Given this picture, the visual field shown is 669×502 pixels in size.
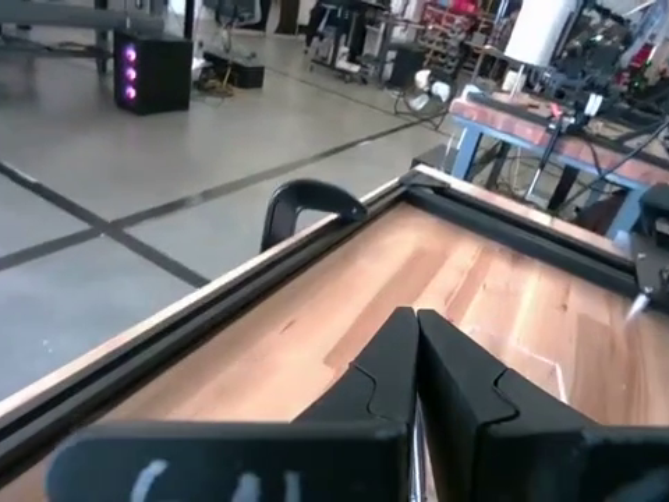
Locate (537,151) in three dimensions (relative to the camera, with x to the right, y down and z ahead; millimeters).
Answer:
(665, -327, 1421)

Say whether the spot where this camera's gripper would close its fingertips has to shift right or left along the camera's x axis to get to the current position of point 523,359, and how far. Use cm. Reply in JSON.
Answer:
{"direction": "right", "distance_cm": 13.6}

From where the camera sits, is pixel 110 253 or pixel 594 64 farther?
pixel 110 253

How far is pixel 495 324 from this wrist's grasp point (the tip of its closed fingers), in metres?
0.318

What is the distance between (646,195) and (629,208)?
48.98 inches

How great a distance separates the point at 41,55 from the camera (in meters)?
3.285

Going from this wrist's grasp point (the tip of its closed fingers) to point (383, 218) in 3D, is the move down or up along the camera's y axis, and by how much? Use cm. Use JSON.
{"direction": "up", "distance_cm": 5.9}

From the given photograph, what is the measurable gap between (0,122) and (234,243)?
154.5 centimetres

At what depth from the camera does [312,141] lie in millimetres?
3365

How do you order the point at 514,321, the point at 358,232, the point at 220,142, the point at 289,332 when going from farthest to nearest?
the point at 220,142
the point at 358,232
the point at 514,321
the point at 289,332

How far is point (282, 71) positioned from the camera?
4.841 meters

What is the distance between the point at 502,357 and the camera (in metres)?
0.357

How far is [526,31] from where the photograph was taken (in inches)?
57.96

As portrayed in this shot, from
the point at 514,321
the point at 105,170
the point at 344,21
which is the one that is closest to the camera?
the point at 514,321

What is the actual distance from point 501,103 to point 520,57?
167 millimetres

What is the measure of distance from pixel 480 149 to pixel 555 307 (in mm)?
2003

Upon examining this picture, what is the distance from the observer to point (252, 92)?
4.093 metres

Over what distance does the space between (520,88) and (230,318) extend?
186.5cm

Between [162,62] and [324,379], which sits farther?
[162,62]

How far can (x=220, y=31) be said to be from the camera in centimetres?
433.2

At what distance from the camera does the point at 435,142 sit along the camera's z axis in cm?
408.2

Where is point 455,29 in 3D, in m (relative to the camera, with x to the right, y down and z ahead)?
(1.299, -2.380, 4.753)

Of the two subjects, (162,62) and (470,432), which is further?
(162,62)

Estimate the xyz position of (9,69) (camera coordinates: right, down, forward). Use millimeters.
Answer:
(-2138, -1202, 3206)

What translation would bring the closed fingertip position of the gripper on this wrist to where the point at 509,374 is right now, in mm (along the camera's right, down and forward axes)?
(7, 0, -38)

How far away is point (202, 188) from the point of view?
7.710ft

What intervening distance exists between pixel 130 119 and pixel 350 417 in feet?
10.704
